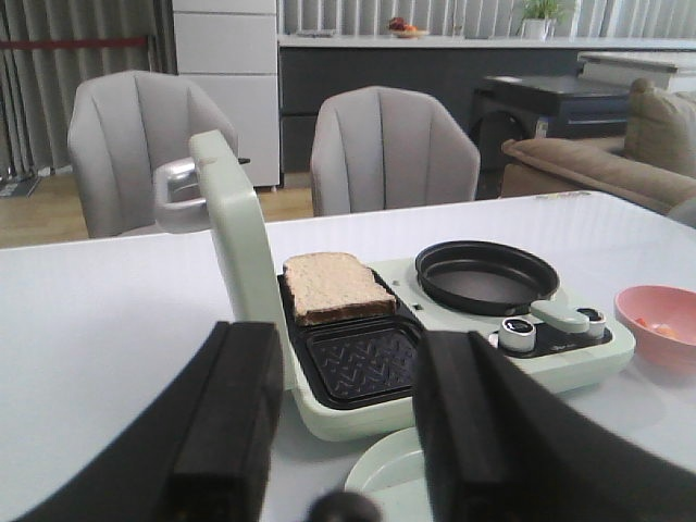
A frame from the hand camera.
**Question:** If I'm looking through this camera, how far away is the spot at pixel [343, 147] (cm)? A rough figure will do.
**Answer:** Roughly 145 centimeters from the viewpoint.

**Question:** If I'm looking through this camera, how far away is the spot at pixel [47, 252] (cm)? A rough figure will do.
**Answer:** Roughly 83 centimeters from the viewpoint.

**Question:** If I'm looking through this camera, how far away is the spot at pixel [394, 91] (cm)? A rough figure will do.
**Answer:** Roughly 152 centimeters from the viewpoint.

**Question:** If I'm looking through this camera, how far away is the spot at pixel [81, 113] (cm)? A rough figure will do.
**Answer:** Roughly 151 centimeters from the viewpoint.

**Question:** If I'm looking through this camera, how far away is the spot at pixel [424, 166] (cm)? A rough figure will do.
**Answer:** Roughly 151 centimeters from the viewpoint.

